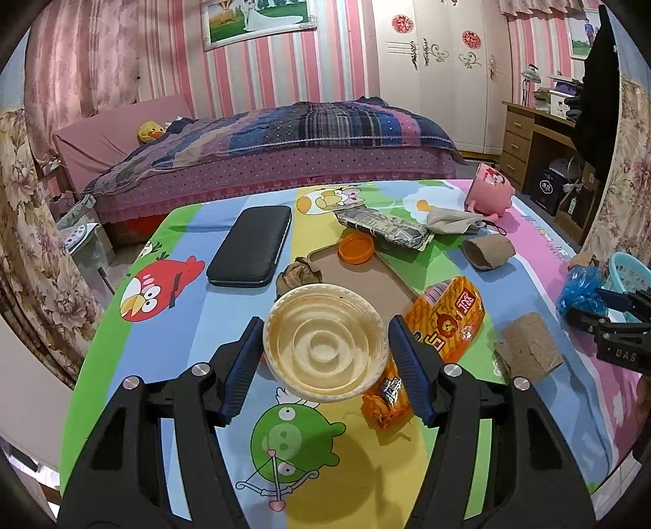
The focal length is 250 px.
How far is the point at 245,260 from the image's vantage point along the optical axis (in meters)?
0.279

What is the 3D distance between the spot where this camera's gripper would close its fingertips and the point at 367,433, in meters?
0.090

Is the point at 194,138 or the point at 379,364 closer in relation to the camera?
the point at 379,364

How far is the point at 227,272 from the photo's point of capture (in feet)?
0.876

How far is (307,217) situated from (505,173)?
225.7cm

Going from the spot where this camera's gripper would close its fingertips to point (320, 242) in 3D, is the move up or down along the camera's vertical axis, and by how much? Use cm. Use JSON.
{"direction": "up", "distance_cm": 5.5}

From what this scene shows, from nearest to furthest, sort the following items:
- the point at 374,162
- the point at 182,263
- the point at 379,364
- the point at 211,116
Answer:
the point at 379,364 → the point at 182,263 → the point at 374,162 → the point at 211,116

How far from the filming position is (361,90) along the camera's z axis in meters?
2.398

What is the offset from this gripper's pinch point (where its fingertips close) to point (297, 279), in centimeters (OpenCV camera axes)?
(-2.4, -1.7, 8.8)

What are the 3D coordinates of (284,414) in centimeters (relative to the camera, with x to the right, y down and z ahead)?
(-3.0, 11.3, 15.7)

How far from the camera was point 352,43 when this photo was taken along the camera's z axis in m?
2.028

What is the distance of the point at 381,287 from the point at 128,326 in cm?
29.2

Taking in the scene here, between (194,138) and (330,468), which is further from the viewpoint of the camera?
(194,138)

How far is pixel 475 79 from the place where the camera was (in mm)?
1711

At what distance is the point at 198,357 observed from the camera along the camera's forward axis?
0.643 ft

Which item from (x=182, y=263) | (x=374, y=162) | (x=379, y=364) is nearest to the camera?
(x=379, y=364)

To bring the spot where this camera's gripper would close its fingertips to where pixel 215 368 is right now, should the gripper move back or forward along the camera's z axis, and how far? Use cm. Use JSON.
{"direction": "back", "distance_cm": 5.7}

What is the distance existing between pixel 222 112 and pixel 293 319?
3215 mm

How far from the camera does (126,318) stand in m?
0.230

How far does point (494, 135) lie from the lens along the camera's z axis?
2.050 meters

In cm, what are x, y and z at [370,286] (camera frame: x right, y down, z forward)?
(4.5, 2.7, 25.0)

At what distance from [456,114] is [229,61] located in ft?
8.430

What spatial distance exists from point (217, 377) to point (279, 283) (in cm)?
15.4

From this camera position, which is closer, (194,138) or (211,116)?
(194,138)

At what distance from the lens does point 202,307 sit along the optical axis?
245 mm

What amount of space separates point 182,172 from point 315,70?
7.149 ft

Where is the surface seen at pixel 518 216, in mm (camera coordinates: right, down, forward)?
(333, -73, 334)
